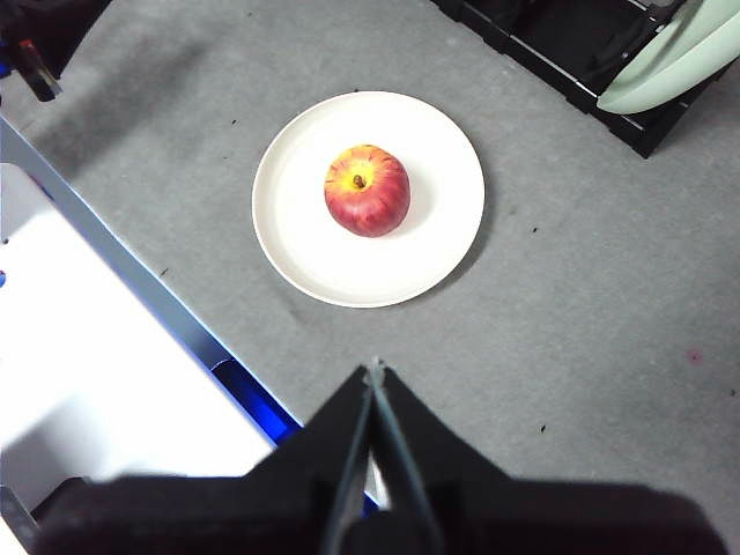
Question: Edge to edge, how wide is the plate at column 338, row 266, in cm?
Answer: About 20.1 centimeters, judging by the image.

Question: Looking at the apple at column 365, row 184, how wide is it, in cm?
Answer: About 7.0 centimeters, judging by the image.

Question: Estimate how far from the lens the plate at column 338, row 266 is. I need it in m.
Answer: It's 0.450 meters away.

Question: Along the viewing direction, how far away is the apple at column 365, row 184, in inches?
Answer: I'd estimate 16.1 inches.

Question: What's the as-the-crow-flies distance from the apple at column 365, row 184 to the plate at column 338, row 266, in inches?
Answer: Around 3.2 inches, point to point.

